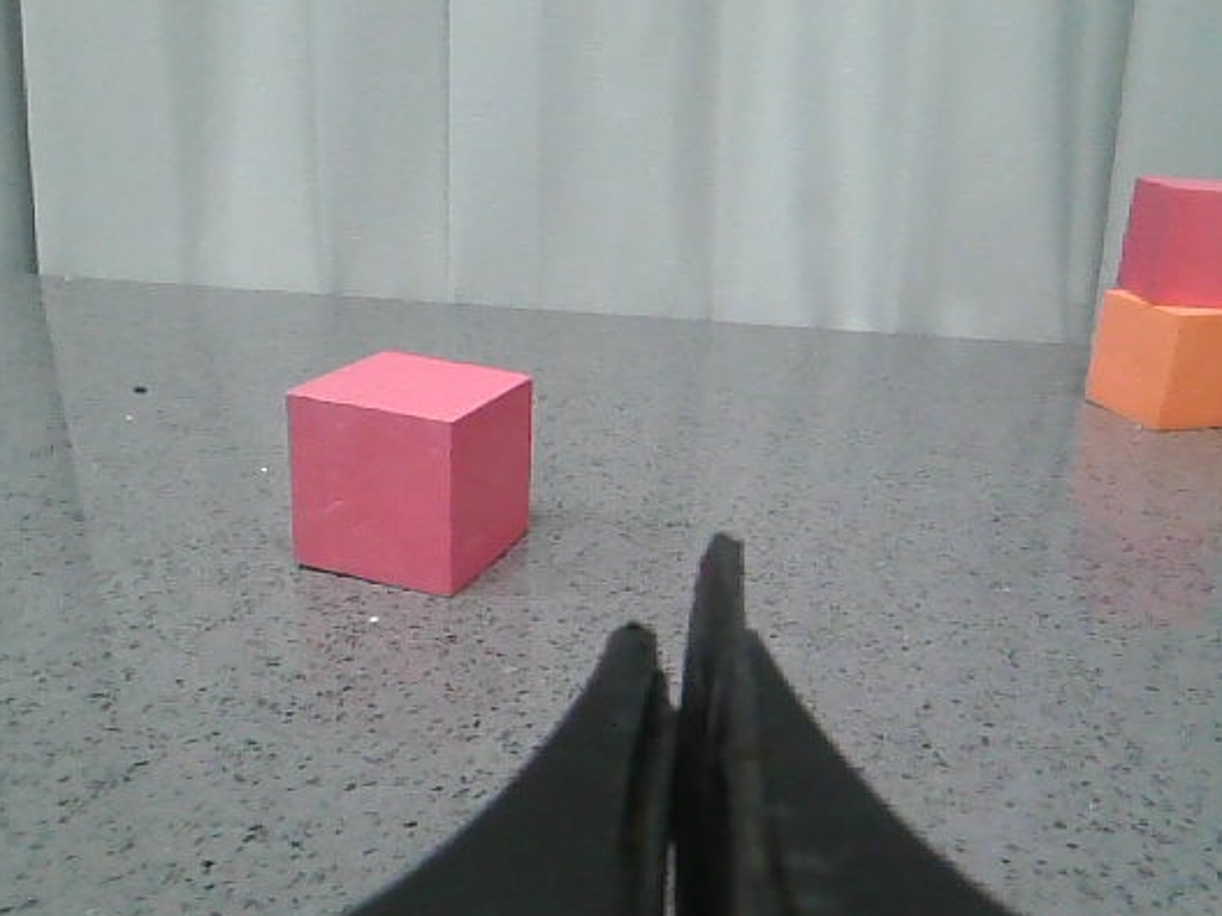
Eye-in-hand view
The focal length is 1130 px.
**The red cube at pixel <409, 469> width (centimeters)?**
Around 8 centimeters, I'd say.

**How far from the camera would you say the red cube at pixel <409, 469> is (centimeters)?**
Estimated at 36 centimeters.

